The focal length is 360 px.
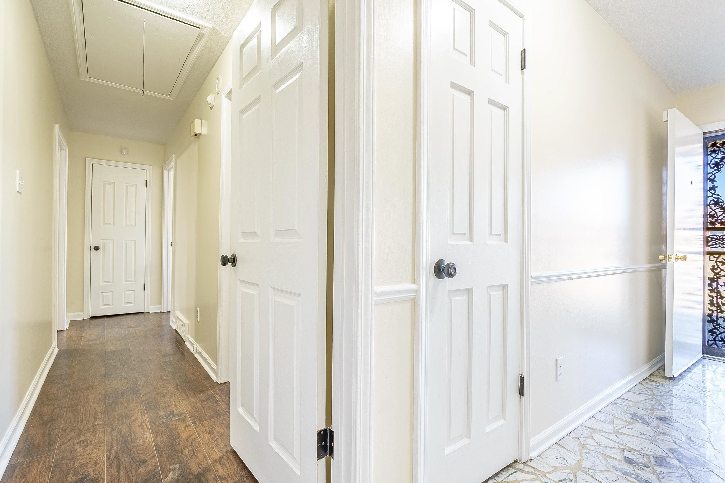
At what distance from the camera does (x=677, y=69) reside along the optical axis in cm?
283

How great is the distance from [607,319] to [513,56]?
167 centimetres

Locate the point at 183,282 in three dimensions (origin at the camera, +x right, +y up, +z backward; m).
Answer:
(-1.80, -0.41, -3.62)

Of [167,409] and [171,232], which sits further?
[171,232]

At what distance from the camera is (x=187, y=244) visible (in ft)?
11.4

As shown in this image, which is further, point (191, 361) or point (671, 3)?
point (191, 361)

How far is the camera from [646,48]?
2.55m

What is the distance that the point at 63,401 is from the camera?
87.2 inches

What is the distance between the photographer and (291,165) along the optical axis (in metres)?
1.25

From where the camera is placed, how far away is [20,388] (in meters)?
1.96

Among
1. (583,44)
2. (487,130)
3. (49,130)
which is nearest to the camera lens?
(487,130)

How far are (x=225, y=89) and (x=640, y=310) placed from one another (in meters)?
3.38

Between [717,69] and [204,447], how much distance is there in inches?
176

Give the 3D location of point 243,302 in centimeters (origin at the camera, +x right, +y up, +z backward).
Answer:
(-53, -28, -161)

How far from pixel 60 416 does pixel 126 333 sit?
6.45ft

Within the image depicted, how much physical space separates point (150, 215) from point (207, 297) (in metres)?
2.81

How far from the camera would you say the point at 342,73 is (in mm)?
1078

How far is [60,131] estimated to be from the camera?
3.44 meters

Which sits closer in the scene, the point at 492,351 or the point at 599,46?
the point at 492,351

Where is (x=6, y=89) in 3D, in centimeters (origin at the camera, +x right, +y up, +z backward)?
(-160, 68, -163)

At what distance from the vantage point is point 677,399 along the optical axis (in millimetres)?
2227

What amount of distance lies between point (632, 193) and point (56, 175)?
462 cm

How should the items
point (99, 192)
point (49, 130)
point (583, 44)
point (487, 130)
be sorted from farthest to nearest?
point (99, 192), point (49, 130), point (583, 44), point (487, 130)
